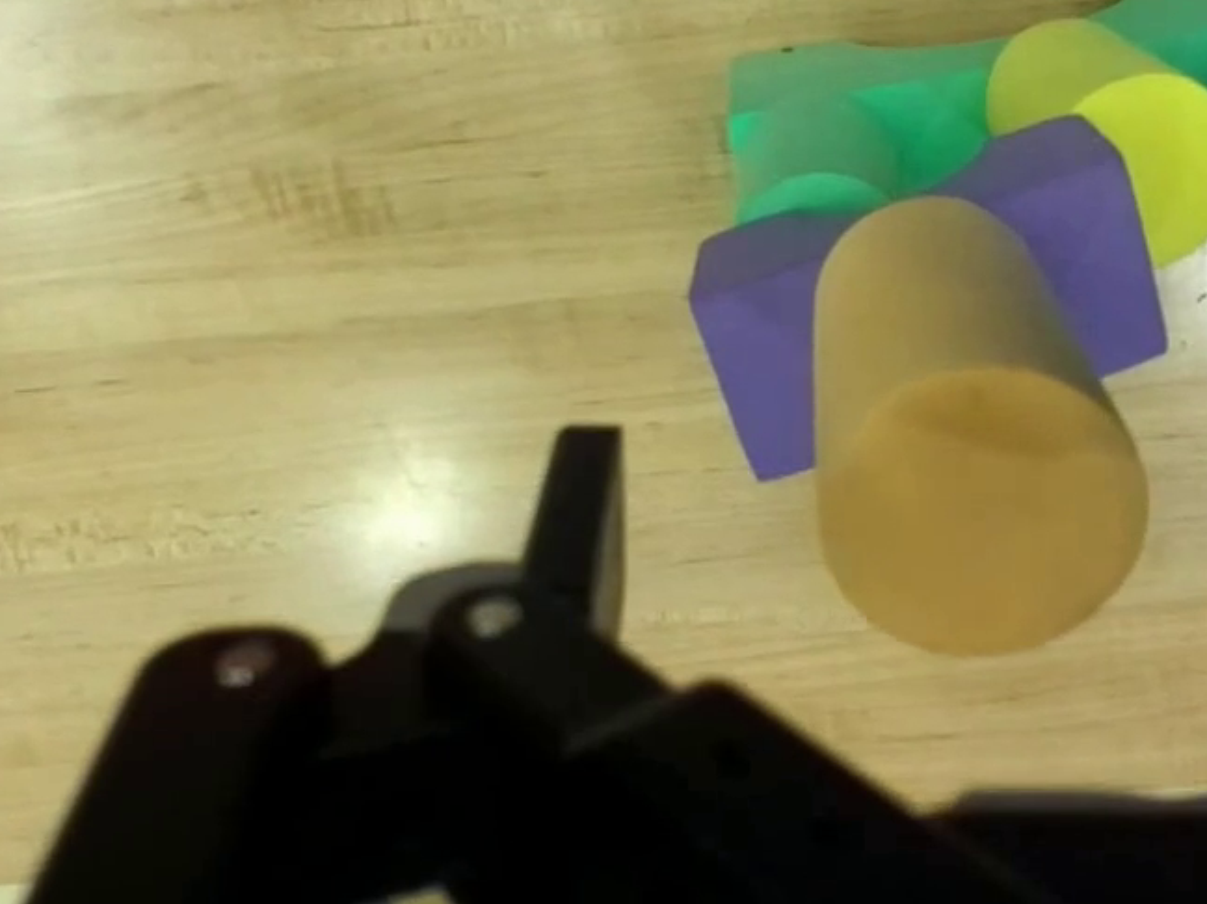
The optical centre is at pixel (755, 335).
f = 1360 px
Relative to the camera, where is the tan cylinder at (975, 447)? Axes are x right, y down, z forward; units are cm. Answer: [2.5, 1.3, 15.0]
